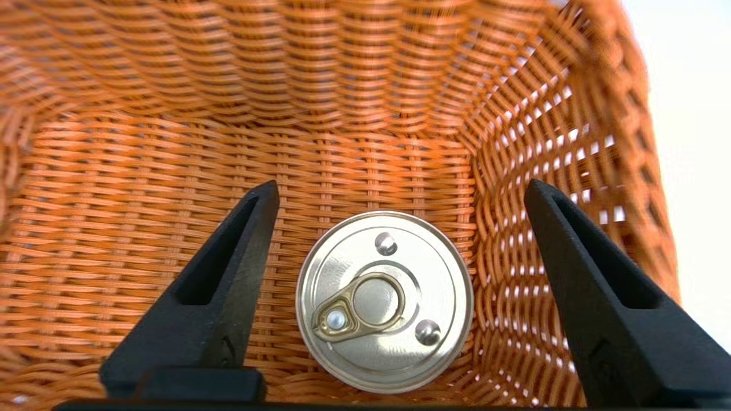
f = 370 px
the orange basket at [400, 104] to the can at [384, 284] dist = 4 inches.
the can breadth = 3 inches.
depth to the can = 6 inches.
